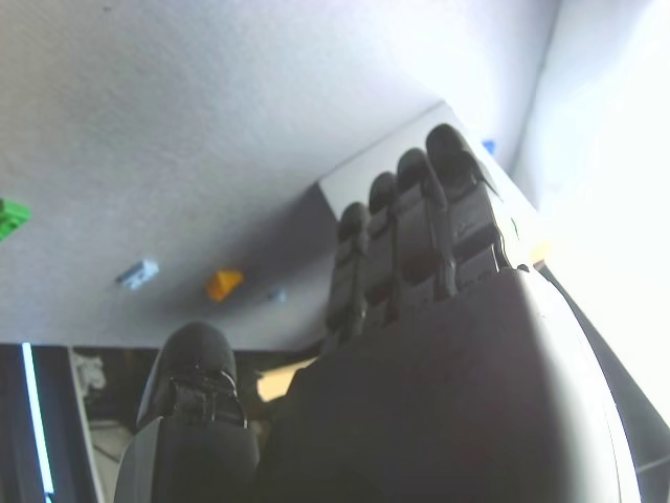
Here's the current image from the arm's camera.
Please tell me the depth of pixel (580, 33) as seen from the camera. Use a full sentence. Looking through the camera, pixel (580, 33) is about 28.6 centimeters away.
Could you check which is nearer to the camera, pixel (290, 160) or pixel (44, 449)? Use a full sentence. Of pixel (290, 160) and pixel (44, 449), the camera is closer to pixel (290, 160).
Does the camera see pixel (37, 30) from a shorter distance than pixel (281, 159)? (yes/no) yes
Give me the depth of pixel (517, 206). Use a full sentence. From the viewpoint of this photo, pixel (517, 206) is 28.1 centimeters away.
How far is pixel (201, 189) from where the picture was taken? Use a full sentence. Pixel (201, 189) sits 27.8 centimeters from the camera.
For the log: distance between pixel (201, 189) and pixel (290, 160)? Use a full sentence. The segment joining pixel (201, 189) and pixel (290, 160) has a length of 7.6 centimeters.
From pixel (37, 30), how far is pixel (517, 206)? Use a full sentence. The distance separating pixel (37, 30) and pixel (517, 206) is roughly 30.9 centimeters.
